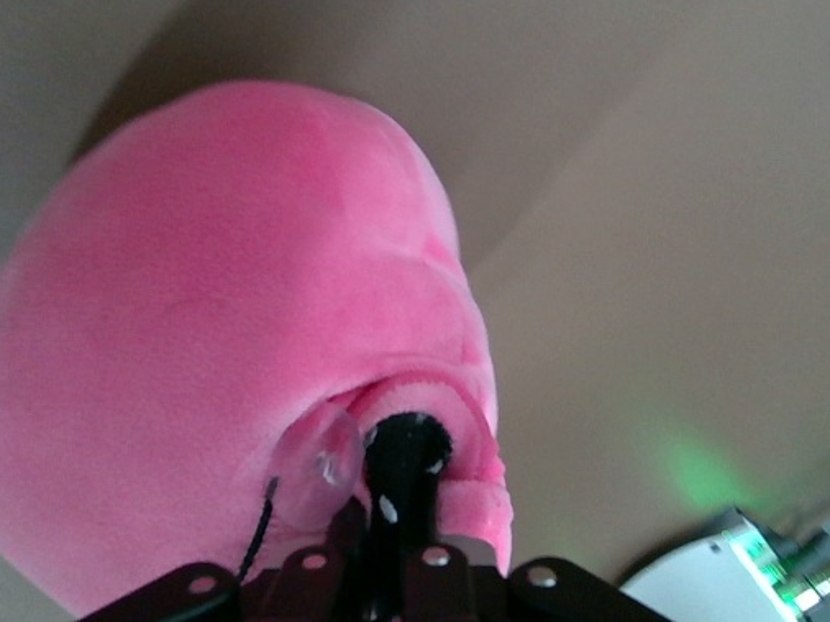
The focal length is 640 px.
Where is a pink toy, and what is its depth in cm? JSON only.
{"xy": [237, 288], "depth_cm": 14.8}
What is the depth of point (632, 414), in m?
0.419
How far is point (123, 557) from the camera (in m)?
0.145
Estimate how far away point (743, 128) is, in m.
0.303
